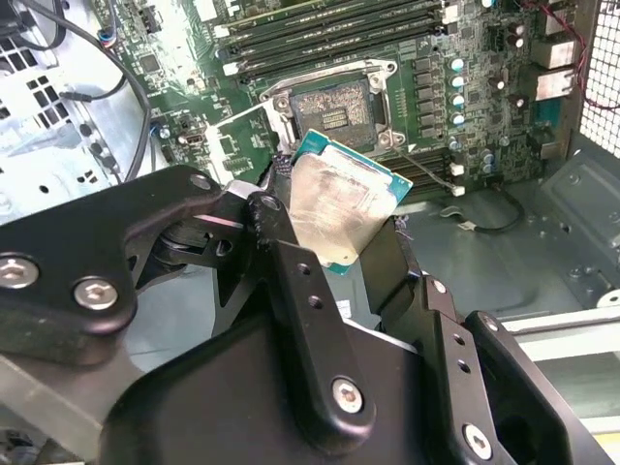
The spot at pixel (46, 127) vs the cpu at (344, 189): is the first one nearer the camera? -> no
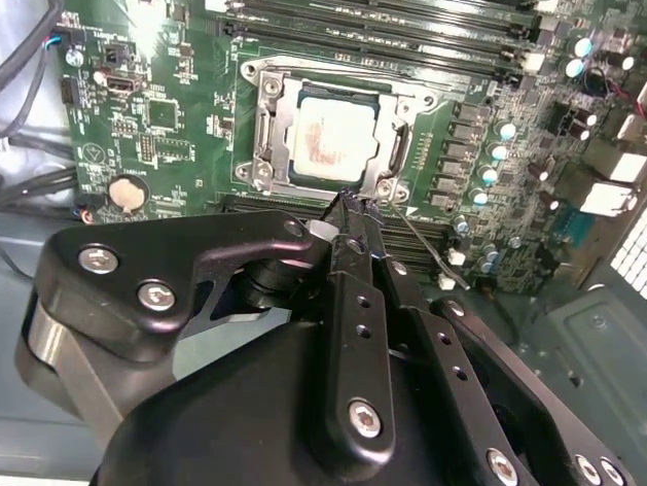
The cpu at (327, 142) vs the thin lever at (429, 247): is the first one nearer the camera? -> yes
